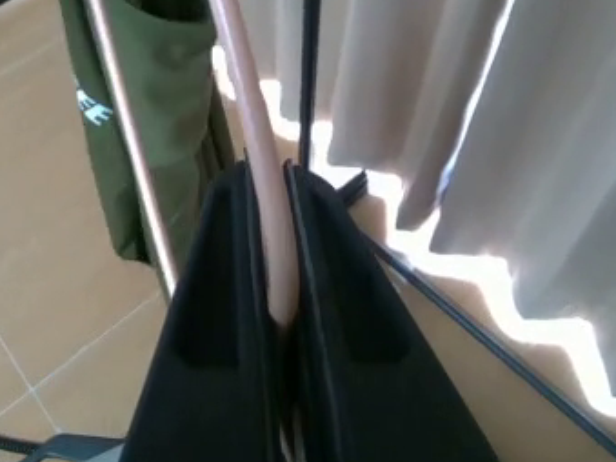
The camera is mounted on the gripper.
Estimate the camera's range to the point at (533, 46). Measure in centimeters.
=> Roughly 72.8 cm.
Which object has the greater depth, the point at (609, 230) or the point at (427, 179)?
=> The point at (427, 179).
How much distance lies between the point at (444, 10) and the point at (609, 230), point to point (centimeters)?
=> Roughly 37.4 cm.
